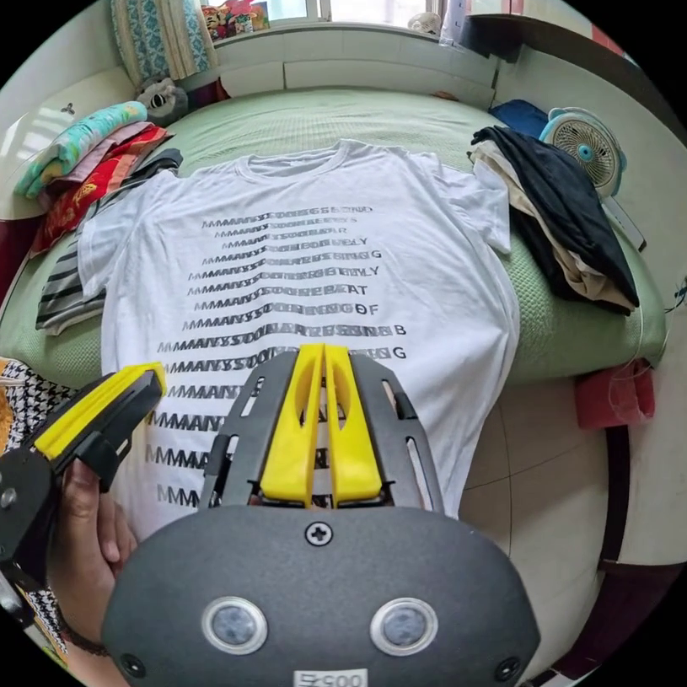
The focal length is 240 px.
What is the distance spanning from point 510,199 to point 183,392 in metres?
0.540

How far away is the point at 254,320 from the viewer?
0.786 ft

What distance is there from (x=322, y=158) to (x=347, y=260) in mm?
296

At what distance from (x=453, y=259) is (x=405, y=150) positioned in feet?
1.061

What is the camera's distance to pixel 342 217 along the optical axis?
0.319m

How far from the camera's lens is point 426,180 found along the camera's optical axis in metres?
0.352

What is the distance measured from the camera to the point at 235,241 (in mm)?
303

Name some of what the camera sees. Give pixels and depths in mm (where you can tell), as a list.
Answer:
- t-shirt (317, 190): 350 mm
- small fan (587, 143)
- bed (570, 324)

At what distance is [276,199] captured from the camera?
34.1 centimetres

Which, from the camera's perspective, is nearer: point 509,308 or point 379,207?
point 509,308

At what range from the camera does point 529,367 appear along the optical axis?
29.0 cm

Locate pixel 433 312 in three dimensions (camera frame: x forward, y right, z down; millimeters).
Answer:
(251, 100, -35)

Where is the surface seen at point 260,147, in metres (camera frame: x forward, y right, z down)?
(0.441, -0.191, -0.482)

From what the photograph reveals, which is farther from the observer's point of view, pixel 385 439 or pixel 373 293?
pixel 373 293

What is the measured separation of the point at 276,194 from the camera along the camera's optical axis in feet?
1.136

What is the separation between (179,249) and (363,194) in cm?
30.5

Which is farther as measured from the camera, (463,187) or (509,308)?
(463,187)

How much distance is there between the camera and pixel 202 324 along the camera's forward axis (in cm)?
24.3
